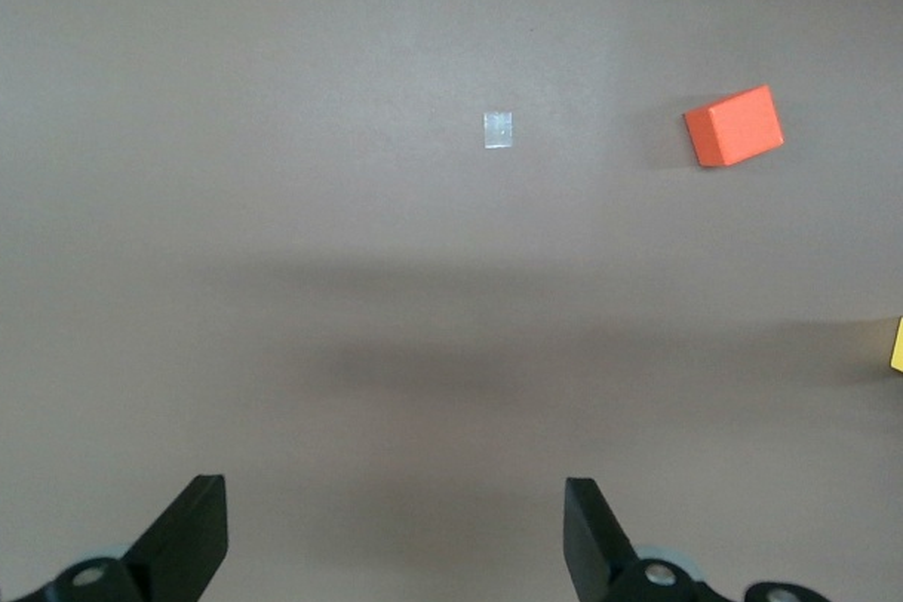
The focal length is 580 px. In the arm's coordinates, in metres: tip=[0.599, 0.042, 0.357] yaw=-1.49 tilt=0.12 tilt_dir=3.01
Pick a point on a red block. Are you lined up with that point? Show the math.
Red block: pixel (736, 126)
Spot straight below the gripper: (431, 261)
Gap right in the image ≈ 0.245 m
Gap up in the image ≈ 0.112 m
Image right, in the arm's axes = (cos(yaw), sin(yaw)) = (cos(-1.49), sin(-1.49)) = (0.081, -0.997)
Image up, in the arm's axes = (-sin(yaw), cos(yaw)) = (0.997, 0.081)
Move = gap right × image right + gap up × image up = 0.245 × (0.081, -0.997) + 0.112 × (0.997, 0.081) = (0.132, -0.235) m
Target = tip + move = (0.599, 0.042) + (0.132, -0.235) = (0.731, -0.193) m
Length of the move = √(0.132² + (-0.235)²) = 0.270 m
Lined up (within 0.02 m)? 0.270 ≥ 0.02, so no
